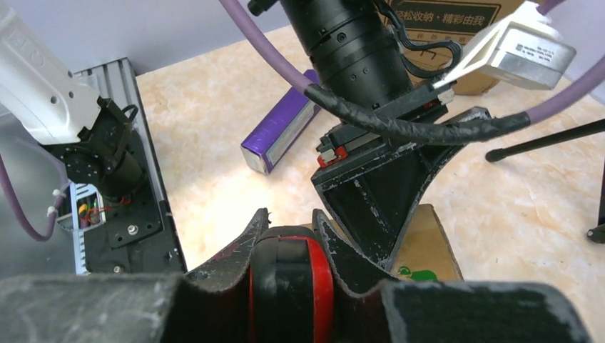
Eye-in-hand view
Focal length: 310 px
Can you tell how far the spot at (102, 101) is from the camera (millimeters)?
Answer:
Its depth is about 352 mm.
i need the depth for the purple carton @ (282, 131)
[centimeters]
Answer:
Depth: 44.8 cm.
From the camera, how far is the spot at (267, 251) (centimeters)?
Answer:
Roughly 9.0 cm.
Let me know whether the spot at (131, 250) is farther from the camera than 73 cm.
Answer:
no
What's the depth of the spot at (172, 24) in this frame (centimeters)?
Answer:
The spot at (172, 24) sits about 61.6 cm away.
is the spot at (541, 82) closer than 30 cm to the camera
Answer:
yes
